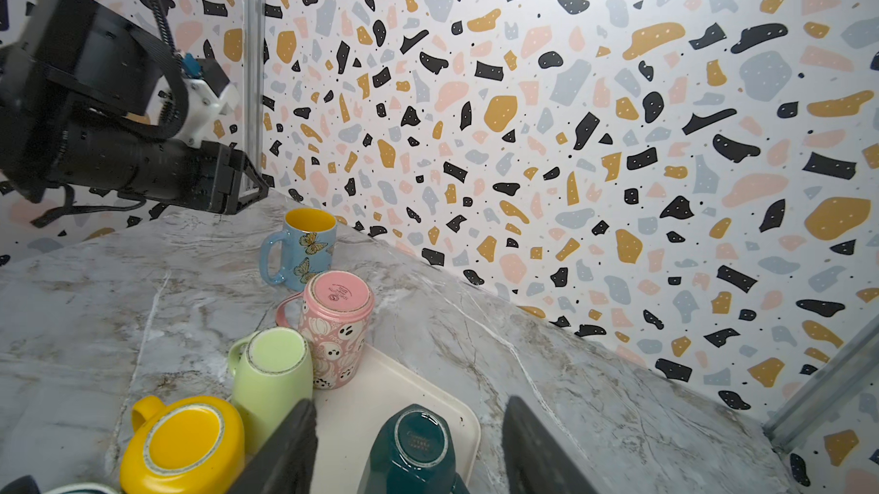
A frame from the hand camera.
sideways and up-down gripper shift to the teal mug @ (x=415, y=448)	right 7 millimetres, then down 188 millimetres
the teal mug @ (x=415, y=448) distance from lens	272 millimetres
